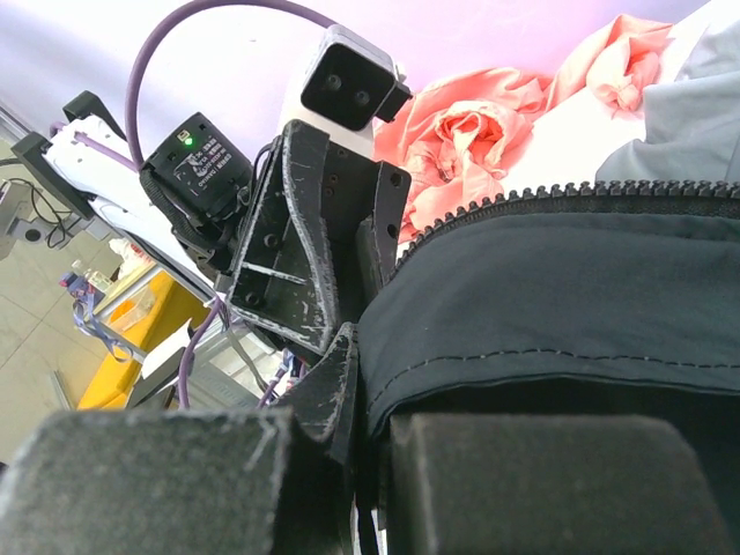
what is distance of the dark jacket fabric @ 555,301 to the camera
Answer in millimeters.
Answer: 88 millimeters
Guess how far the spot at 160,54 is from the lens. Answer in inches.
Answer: 25 inches
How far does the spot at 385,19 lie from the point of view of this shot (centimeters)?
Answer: 62 centimeters
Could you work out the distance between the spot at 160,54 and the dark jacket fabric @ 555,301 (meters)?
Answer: 0.71 meters
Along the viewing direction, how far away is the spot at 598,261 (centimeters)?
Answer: 9 centimeters
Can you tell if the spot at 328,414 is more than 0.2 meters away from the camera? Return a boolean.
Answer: False
